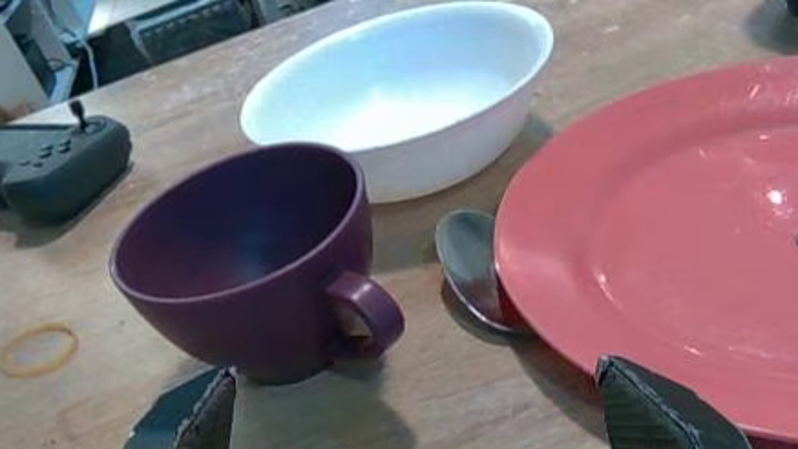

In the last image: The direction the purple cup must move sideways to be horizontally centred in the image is right.
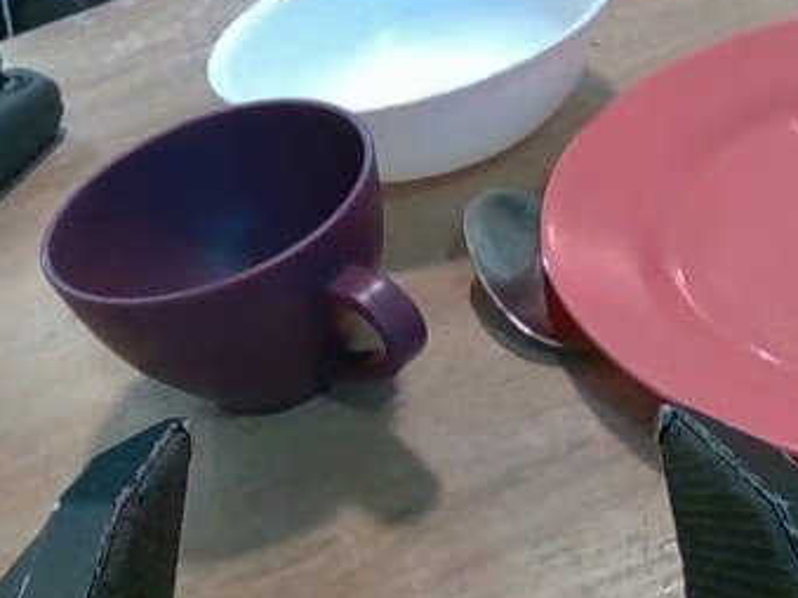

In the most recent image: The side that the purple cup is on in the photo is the left.
